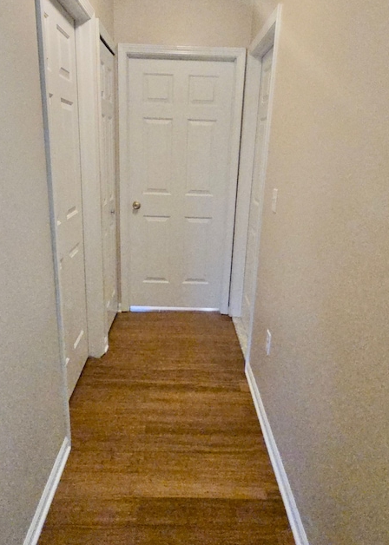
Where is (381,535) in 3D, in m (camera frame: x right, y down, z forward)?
(0.42, 0.59, 0.83)

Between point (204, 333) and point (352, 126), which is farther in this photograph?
point (204, 333)

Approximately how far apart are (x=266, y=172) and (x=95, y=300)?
129cm

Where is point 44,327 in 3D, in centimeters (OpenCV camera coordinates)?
(-56, 20, 133)

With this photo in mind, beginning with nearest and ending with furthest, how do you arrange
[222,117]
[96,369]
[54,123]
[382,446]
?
[382,446] → [54,123] → [96,369] → [222,117]

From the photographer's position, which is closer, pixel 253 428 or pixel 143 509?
pixel 143 509

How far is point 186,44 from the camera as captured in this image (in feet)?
8.30

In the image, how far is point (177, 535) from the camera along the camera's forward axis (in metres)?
1.34

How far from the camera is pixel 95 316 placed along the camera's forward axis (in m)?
2.31

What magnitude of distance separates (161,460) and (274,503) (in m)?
0.51

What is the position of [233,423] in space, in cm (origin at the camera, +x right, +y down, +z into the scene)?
(20, 80, 191)

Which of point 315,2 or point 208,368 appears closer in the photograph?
point 315,2

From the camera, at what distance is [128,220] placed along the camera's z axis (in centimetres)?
290

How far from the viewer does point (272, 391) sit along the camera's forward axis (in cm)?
178

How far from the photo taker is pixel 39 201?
1.23 m

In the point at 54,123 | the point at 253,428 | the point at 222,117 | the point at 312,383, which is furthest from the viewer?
the point at 222,117

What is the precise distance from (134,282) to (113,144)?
3.72ft

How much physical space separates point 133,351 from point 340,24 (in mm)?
2116

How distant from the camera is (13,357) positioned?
1078 millimetres

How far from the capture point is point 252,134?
2689mm

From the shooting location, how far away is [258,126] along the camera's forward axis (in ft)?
8.51

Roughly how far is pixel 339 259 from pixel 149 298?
7.33 ft

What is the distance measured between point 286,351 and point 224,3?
7.86 feet
